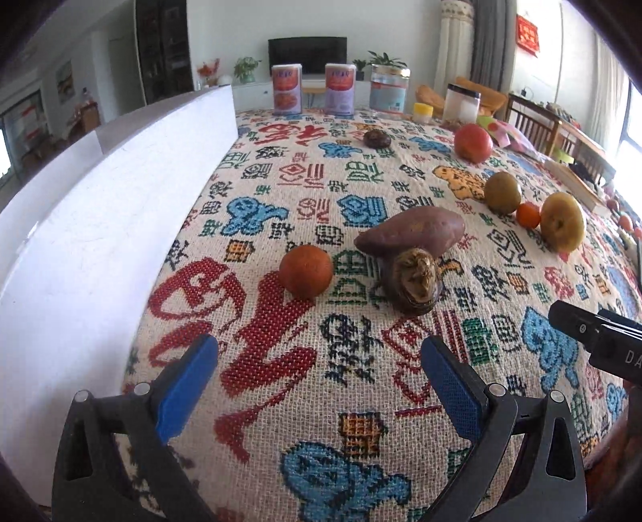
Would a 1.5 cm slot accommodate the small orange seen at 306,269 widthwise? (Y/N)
N
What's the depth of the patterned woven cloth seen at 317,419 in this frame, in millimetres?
103 mm
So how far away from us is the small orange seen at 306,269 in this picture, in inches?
5.5 in
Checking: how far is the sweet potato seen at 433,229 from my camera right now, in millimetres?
149 mm
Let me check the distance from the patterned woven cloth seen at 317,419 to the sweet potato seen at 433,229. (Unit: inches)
5.2 in
